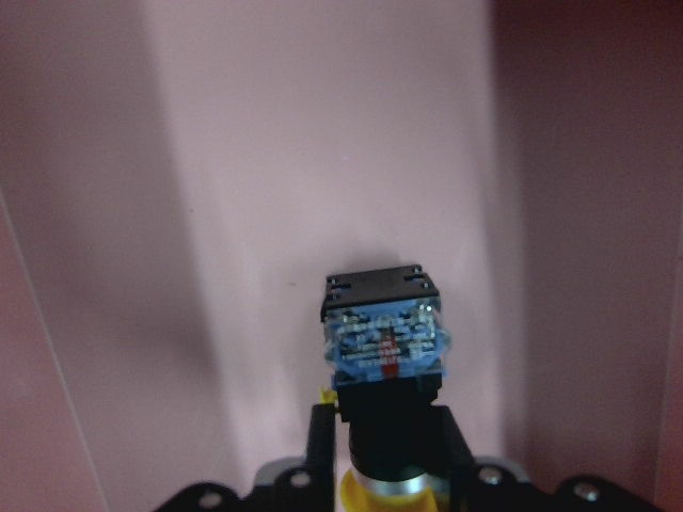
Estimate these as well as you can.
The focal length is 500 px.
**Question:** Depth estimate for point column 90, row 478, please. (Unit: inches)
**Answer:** It's 7.4 in away.

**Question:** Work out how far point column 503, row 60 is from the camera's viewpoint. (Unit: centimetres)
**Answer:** 14.7 cm, roughly.

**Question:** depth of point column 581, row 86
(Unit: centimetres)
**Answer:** It's about 14.9 cm away.

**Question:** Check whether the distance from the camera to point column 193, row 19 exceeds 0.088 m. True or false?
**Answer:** true

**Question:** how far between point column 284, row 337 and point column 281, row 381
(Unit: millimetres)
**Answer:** 17 mm or so.

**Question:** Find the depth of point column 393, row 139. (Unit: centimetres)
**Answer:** That's 15.3 cm.

